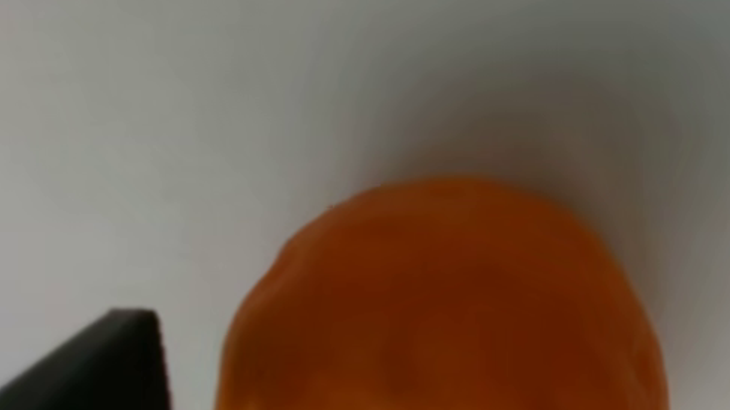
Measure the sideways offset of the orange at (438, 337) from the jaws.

left 0.9 cm

